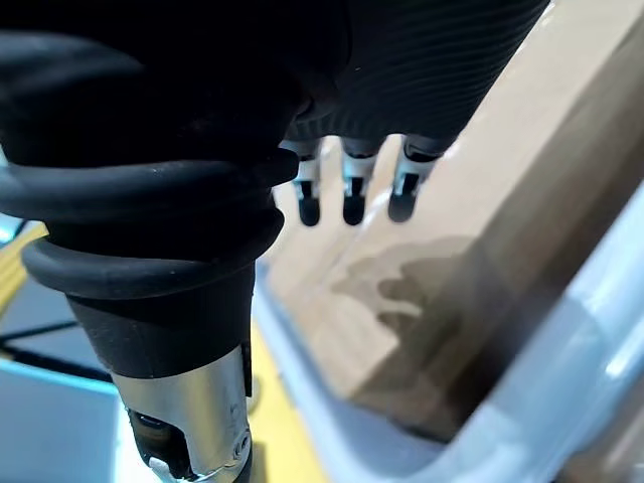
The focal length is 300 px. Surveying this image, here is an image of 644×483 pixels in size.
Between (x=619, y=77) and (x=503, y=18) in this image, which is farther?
(x=619, y=77)

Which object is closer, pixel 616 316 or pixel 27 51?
pixel 27 51

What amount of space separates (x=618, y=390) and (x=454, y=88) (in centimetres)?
16.2

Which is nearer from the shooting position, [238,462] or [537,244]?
[238,462]

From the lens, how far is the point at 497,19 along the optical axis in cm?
6.1

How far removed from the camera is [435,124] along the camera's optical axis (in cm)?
9.3

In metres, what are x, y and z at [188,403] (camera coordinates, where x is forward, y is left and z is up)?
(0.069, 0.029, -0.034)

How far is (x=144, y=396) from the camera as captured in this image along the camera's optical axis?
6.6 cm

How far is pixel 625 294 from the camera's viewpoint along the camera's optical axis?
0.459 ft

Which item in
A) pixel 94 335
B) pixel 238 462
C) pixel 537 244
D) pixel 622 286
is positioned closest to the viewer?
pixel 94 335

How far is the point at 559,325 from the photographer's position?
155 millimetres

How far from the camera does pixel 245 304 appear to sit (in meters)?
0.068

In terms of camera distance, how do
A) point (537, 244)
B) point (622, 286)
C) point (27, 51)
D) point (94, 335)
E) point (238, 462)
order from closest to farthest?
point (27, 51), point (94, 335), point (238, 462), point (622, 286), point (537, 244)

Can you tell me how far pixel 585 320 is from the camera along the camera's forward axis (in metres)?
0.149

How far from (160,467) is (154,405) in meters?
0.021

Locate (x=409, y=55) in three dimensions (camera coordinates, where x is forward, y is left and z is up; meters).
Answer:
(0.067, -0.020, 0.044)

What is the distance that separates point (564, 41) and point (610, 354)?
0.189 meters

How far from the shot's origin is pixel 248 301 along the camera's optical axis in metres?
0.069

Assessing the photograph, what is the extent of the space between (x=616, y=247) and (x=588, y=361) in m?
0.056

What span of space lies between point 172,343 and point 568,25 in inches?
10.99

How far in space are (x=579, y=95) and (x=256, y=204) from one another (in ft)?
0.770

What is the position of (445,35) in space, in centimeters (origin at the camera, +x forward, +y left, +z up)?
(6.2, -2.6, 4.5)

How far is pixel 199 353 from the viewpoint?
0.065 m
